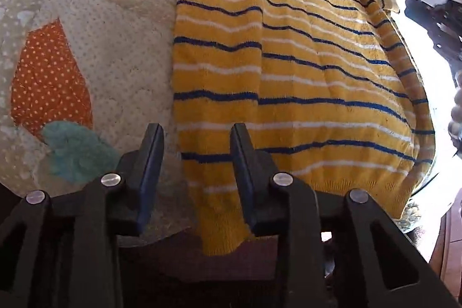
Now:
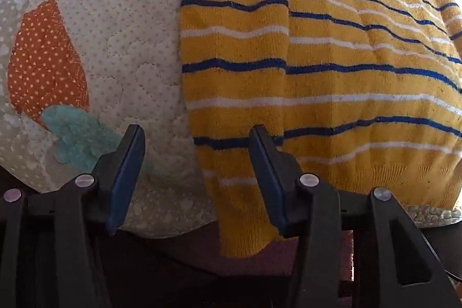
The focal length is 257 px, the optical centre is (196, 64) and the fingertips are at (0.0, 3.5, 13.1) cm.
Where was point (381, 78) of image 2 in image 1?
[333, 109]
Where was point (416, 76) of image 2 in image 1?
[364, 108]
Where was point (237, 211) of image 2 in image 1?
[216, 215]
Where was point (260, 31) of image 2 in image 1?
[239, 69]
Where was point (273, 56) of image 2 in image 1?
[248, 90]
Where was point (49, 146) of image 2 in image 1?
[42, 158]
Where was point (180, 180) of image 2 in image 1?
[163, 190]
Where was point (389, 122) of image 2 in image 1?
[339, 145]
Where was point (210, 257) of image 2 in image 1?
[178, 263]
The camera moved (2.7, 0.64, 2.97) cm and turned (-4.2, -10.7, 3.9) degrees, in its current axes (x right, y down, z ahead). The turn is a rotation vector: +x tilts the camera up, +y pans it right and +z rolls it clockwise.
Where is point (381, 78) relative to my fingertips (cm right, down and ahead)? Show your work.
In image 1: (333, 109)
Lens distortion: too large to triangulate
Estimated depth ≈ 14.1 cm
Right of the camera ≈ 12.5 cm
Down from the camera ≈ 0.9 cm
From the fingertips = (right, down, depth) - fingertips = (12.5, 0.9, 14.1) - (0.0, 3.5, 13.1) = (12.5, -2.6, 1.0) cm
Is that point where the fingertips would close? no
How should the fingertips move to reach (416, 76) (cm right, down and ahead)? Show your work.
In image 1: (364, 108)
Lens distortion: too large to triangulate
Estimated depth ≈ 14.5 cm
Right of the camera ≈ 17.2 cm
Down from the camera ≈ 1.0 cm
From the fingertips = (right, down, depth) - fingertips = (17.2, 1.0, 14.5) - (0.0, 3.5, 13.1) = (17.2, -2.5, 1.4) cm
Is that point where the fingertips would close? no
